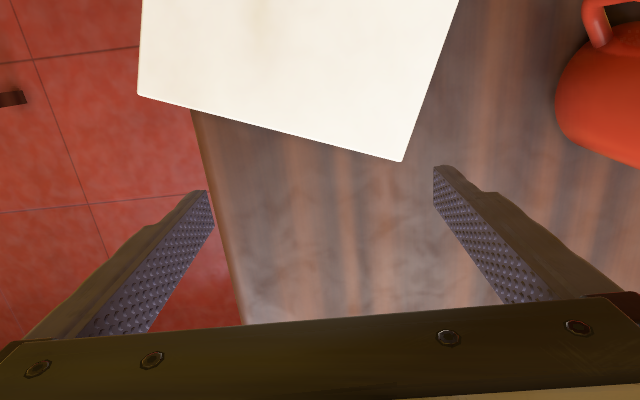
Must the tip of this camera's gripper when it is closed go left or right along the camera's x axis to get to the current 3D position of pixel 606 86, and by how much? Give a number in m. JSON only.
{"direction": "right", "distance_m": 0.164}

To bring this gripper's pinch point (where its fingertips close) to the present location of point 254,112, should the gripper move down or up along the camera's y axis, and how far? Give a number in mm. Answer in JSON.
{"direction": "up", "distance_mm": 62}

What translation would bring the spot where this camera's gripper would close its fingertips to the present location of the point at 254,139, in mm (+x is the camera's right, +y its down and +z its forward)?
(-50, -44, 64)

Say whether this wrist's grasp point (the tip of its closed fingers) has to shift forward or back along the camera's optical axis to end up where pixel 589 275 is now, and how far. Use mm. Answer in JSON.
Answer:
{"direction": "back", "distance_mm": 111}

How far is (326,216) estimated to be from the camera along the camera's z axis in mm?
295

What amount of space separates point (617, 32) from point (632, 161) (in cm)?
8.3

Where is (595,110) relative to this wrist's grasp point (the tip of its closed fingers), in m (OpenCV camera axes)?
(0.164, -0.052, 0.006)

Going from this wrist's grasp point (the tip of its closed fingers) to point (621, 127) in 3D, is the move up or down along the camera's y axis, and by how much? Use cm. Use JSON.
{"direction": "up", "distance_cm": 3.8}

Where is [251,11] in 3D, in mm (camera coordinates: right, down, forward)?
(-45, -123, 235)

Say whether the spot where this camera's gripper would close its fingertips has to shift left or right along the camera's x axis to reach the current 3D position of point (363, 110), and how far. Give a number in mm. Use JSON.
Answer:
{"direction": "right", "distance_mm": 31}

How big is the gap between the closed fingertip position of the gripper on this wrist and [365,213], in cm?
9.4

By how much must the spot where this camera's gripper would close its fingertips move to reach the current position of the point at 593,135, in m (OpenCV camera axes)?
(0.171, -0.039, 0.017)

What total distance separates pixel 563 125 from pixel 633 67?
6.6 cm

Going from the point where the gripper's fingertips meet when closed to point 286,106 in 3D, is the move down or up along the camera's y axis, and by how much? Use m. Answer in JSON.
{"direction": "up", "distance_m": 0.065}

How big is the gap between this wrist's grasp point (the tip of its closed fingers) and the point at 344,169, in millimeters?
77

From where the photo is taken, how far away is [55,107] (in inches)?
39.59

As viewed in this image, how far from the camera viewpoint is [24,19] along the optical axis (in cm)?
92.3

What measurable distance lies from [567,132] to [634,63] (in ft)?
0.226

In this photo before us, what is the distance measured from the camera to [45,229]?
3.777ft

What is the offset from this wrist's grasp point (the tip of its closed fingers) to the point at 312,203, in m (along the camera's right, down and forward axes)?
(-0.006, 0.004, 0.083)
